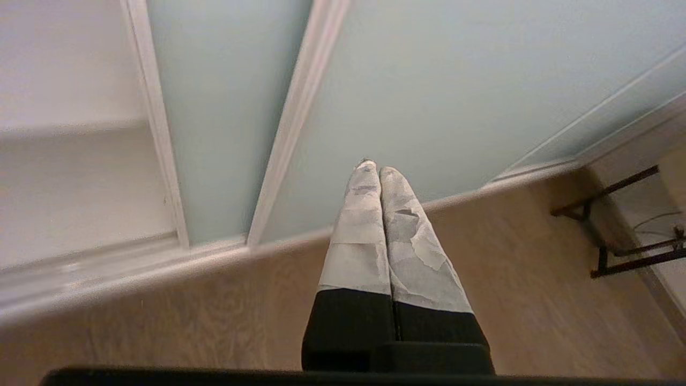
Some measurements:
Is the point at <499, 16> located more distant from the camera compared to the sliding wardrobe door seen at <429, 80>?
No.

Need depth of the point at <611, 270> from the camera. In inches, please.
57.2

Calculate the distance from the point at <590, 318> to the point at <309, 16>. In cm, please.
160.6

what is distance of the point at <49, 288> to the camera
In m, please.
0.765

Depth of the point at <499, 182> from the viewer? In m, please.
1.493

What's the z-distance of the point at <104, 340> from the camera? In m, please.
0.820

